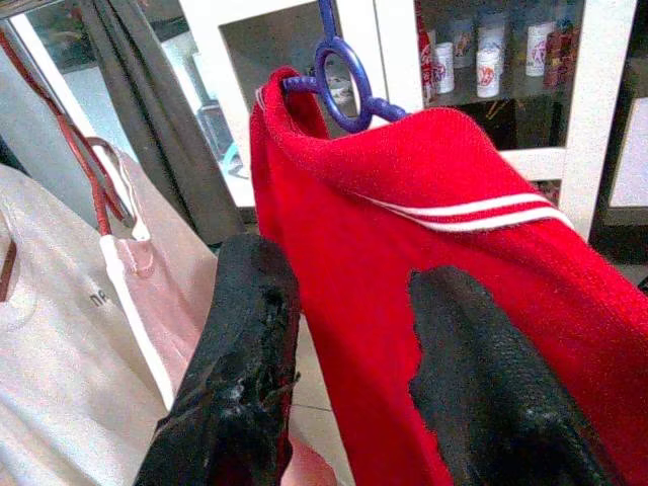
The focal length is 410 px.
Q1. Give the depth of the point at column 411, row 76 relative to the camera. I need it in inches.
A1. 29.5 inches

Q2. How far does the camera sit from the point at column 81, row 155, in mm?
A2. 320 millimeters

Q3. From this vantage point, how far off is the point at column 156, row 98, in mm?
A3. 1147 millimeters

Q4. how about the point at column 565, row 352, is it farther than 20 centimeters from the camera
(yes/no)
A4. no

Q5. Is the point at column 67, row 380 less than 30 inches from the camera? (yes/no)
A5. yes

